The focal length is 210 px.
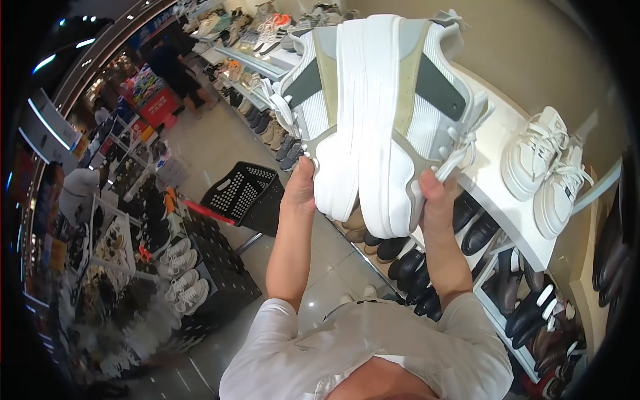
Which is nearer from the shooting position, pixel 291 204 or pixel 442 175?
pixel 442 175

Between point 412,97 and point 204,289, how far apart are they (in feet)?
3.817

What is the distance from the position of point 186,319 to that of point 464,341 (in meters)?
1.294

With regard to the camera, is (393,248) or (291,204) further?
(393,248)

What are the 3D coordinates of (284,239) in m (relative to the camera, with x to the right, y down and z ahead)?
(-0.065, 0.072, 0.342)

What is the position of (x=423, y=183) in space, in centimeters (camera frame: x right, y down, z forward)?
(9.3, -1.3, 17.3)

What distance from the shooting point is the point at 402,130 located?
0.173 metres

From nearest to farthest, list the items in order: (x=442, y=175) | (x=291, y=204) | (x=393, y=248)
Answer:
1. (x=442, y=175)
2. (x=291, y=204)
3. (x=393, y=248)

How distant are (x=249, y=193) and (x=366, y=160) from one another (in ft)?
4.813

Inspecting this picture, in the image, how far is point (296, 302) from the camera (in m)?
0.365

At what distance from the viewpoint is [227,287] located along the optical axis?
3.356ft

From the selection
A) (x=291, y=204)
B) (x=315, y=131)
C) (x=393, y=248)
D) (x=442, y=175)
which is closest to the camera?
(x=442, y=175)

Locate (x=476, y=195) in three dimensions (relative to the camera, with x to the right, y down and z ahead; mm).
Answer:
(270, -3, 286)

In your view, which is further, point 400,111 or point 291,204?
point 291,204

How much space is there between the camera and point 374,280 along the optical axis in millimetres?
1313

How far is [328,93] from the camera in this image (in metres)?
0.207

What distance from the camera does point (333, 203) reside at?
245 mm

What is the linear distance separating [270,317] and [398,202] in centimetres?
27.1

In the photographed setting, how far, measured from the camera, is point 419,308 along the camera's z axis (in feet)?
3.125

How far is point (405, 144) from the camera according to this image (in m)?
0.173

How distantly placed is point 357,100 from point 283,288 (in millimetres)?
331

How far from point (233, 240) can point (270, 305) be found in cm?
153.7

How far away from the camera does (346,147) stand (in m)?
0.213
